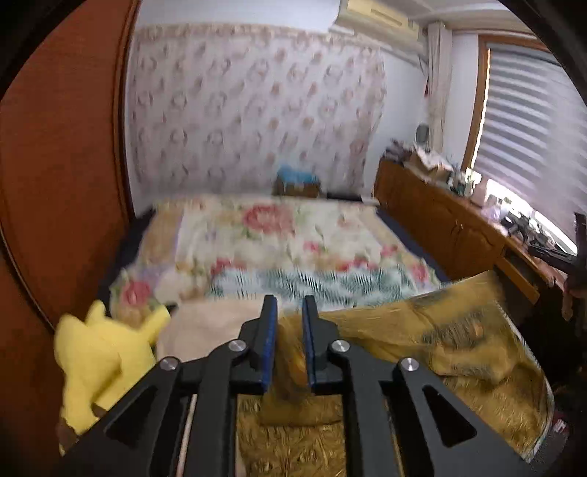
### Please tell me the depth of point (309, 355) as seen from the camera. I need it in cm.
Approximately 7.6 centimeters.

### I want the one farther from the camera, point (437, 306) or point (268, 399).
Point (437, 306).

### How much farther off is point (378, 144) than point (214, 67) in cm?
Approximately 69.3 centimeters.

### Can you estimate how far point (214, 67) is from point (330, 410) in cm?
Approximately 202.1 centimeters.

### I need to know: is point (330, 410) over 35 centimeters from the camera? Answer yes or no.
No.

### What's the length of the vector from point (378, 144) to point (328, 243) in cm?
Approximately 154.7 centimeters.

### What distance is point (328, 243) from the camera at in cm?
Approximately 102.9 centimeters.

